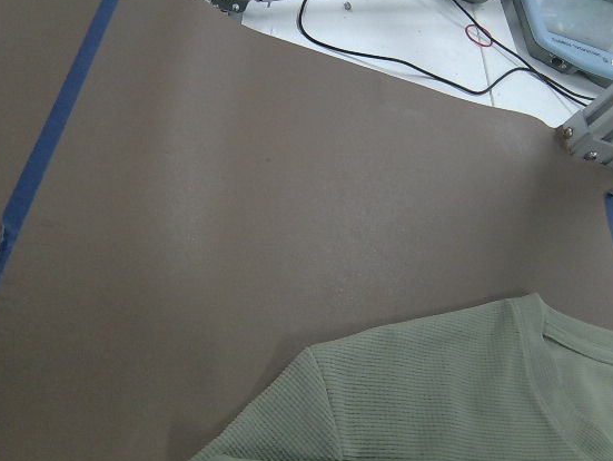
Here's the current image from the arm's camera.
Of point (88, 179) and point (277, 150), which is a longer way from the camera?
point (277, 150)
What depth would a depth sensor at the camera report for point (165, 226)? (Unit: inches)
10.7in
How far does the shoulder @ (434, 405) lie from the point of view of this shot? (Unit: inches)
10.8in
How far off is point (277, 150) from the shoulder @ (434, 405)? (Unit: inches)
6.8in
Is the separation between point (399, 51) and the camera under 40in?
yes
For this image, is point (289, 49) less than 7in away from the camera?
no
the camera and point (388, 80) more than 32in apart?
no
